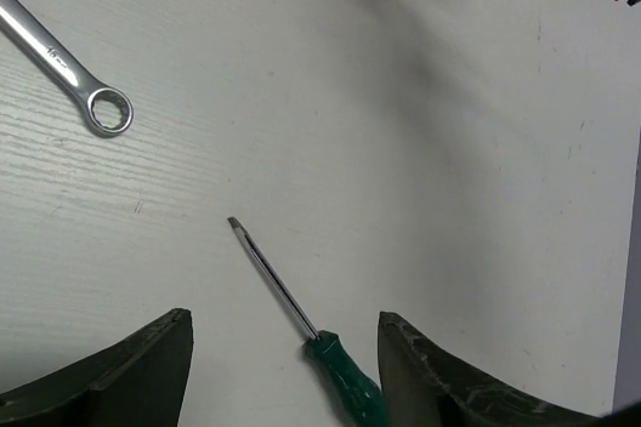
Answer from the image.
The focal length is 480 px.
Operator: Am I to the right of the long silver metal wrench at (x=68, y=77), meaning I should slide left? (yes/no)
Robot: yes
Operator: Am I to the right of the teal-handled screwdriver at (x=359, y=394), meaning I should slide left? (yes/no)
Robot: no
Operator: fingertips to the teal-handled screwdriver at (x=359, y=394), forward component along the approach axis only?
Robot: 58 millimeters
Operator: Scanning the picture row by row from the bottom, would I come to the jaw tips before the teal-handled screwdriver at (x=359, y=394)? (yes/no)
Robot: no
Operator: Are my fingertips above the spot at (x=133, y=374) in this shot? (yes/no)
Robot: yes
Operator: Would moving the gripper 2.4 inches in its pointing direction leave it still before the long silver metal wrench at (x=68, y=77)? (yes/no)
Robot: yes
